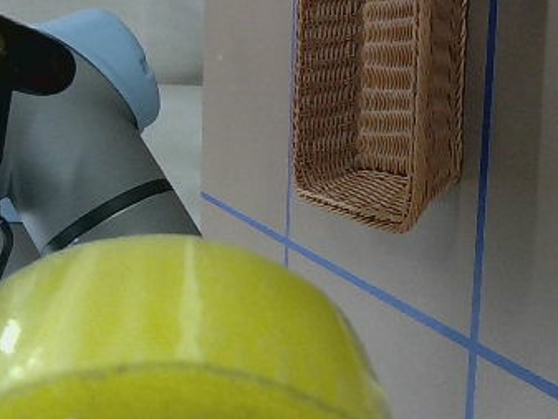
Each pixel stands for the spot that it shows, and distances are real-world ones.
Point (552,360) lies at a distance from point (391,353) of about 0.229 meters.
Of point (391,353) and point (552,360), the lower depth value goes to point (552,360).
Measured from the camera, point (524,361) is 0.593 meters away.
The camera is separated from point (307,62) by 0.781 meters.
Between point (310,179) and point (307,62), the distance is 0.122 meters.
